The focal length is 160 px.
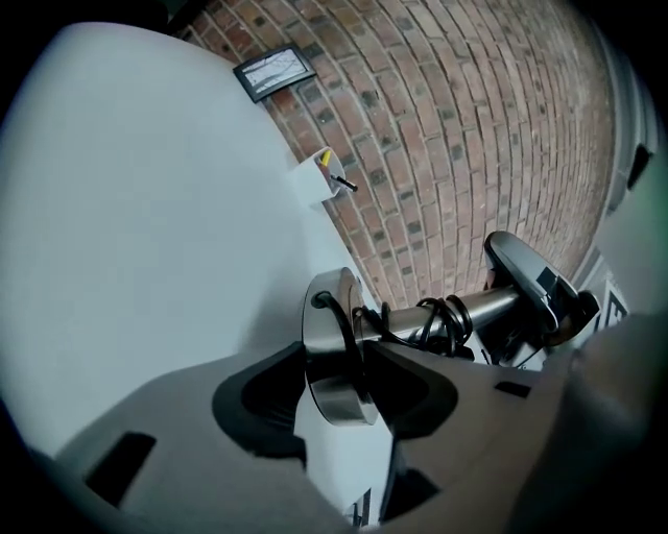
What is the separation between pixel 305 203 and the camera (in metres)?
0.321

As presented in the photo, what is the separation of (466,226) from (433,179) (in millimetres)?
218

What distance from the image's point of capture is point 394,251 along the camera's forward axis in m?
0.534

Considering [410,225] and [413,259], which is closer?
[410,225]

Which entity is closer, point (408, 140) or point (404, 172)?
point (408, 140)

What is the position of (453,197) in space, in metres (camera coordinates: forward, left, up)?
(0.386, -0.360, 0.205)

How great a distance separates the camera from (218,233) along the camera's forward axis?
0.124 meters

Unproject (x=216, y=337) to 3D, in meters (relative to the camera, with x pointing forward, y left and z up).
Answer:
(0.097, 0.087, -0.054)

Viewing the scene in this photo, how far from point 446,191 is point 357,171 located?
0.267 metres

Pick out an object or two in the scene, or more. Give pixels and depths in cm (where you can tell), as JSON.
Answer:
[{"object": "black cable", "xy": [445, 317]}, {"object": "base disc", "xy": [334, 356], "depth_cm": 8.6}]

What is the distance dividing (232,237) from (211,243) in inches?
0.98

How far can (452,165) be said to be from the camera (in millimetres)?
327

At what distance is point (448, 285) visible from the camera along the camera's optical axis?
627 millimetres

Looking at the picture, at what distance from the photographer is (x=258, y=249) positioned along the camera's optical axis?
167mm

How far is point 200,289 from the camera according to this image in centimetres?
9.7

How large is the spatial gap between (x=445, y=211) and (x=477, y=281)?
45.9 cm

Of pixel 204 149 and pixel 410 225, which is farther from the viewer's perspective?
pixel 410 225

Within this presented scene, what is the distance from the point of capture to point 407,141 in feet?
1.020
